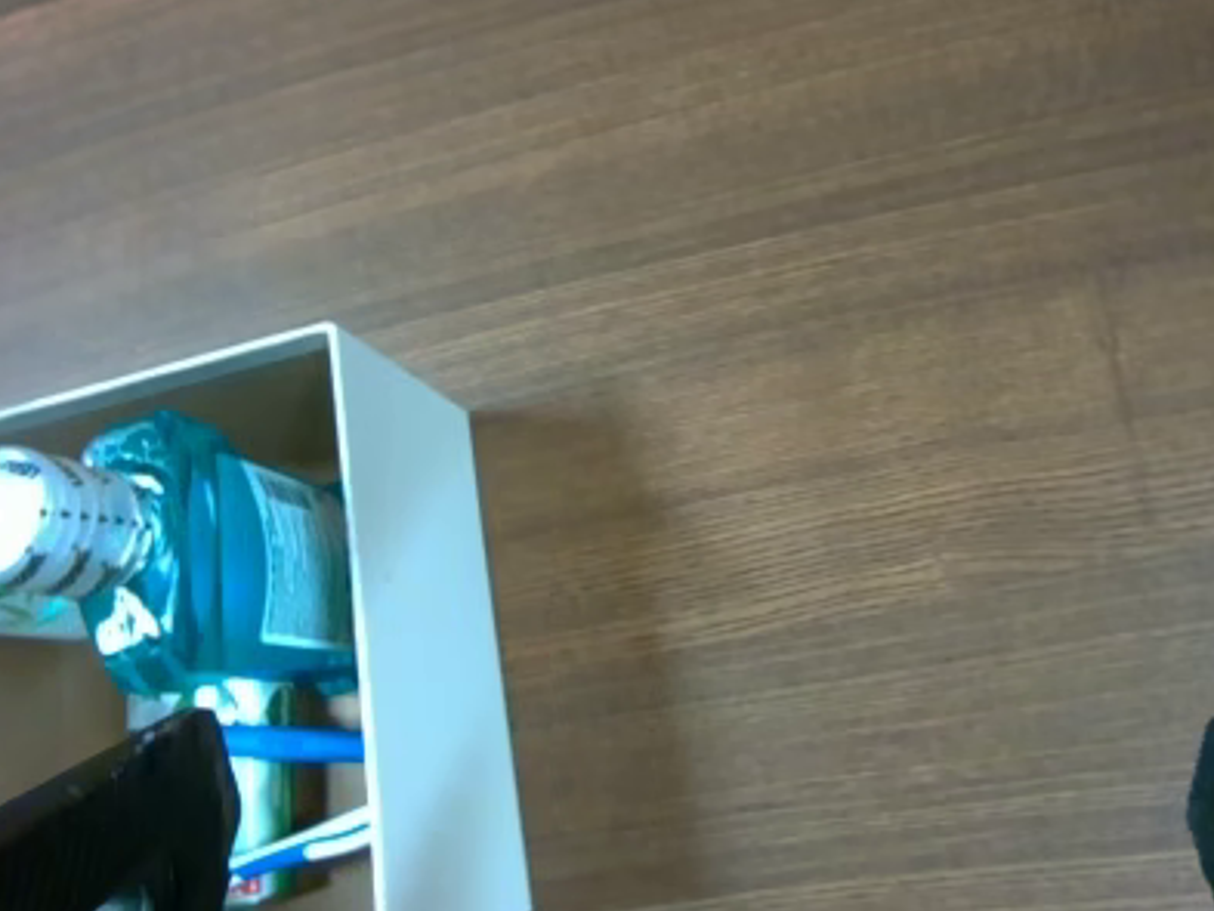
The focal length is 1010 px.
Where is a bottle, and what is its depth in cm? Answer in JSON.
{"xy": [162, 532], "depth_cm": 25.5}
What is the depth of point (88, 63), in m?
0.493
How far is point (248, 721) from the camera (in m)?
0.345
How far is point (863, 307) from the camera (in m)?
0.390
